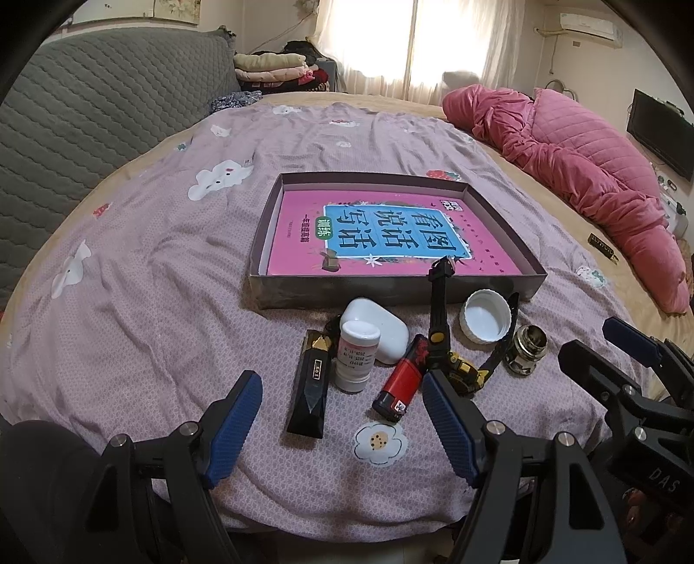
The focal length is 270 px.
Given 2.9 in, is the spot at pixel <287, 446> nearer the camera than that? (yes/no)
=> No
Given 20 in, is the spot at pixel <456, 257> nearer the camera than that? (yes/no)
=> Yes
Given 3 in, is the spot at pixel <186, 406> nearer the camera than that? (yes/no)
=> No
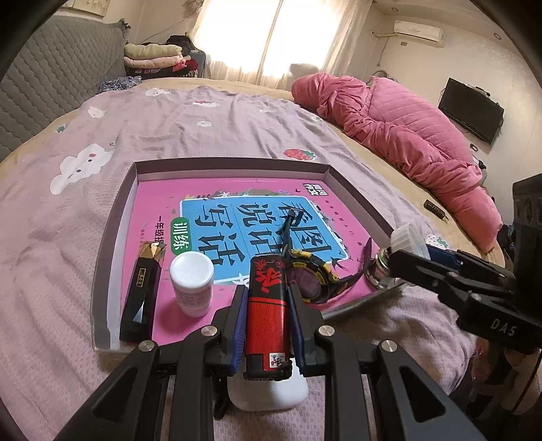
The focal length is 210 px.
Given 20 in, is the spot at pixel <317, 75> nearer the camera than that? (yes/no)
=> No
Given 7 in, is the spot at pixel <238, 397> nearer the camera than that? (yes/no)
=> Yes
Given 10 in, is the spot at pixel <433, 139> nearer the camera than that? (yes/no)
=> No
